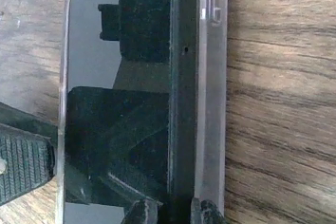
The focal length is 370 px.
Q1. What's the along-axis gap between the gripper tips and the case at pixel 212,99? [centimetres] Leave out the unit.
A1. 1.4

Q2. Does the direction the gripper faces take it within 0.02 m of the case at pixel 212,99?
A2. No.

